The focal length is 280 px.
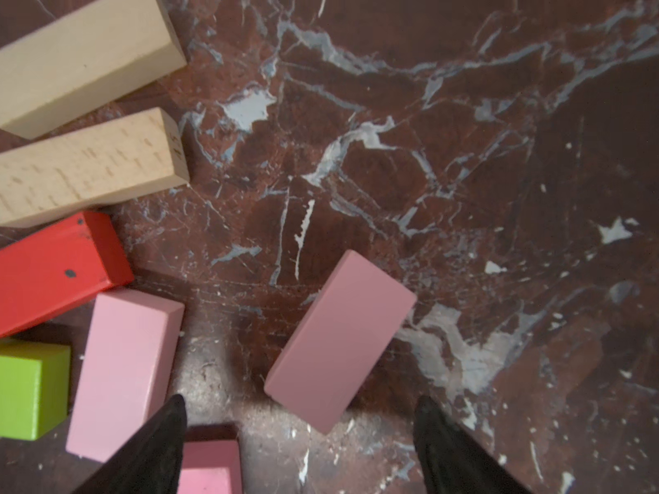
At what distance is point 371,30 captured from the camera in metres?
0.118

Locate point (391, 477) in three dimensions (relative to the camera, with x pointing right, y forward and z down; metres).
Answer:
(0.026, 0.123, 0.092)

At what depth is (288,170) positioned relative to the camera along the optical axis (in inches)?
4.58

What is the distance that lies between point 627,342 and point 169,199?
0.198 m

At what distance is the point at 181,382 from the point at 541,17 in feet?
0.672

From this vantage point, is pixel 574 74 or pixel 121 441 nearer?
pixel 121 441

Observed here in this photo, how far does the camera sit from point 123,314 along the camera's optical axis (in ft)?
0.318

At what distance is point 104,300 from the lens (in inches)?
3.80

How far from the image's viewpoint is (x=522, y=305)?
126mm

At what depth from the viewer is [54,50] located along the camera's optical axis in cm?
9.8

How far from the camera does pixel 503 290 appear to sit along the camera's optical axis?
12.5cm

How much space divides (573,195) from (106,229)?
7.52 inches

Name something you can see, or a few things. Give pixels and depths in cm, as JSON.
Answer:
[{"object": "pink oblong block", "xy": [340, 337], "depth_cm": 10.5}, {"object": "lime-green cube", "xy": [16, 390], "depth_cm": 9.4}, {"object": "red oblong block", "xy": [35, 273], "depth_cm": 9.5}]

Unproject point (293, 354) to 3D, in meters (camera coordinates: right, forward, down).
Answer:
(-0.014, 0.104, 0.038)

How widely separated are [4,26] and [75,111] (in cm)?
5.0

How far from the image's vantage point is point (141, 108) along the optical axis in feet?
0.368
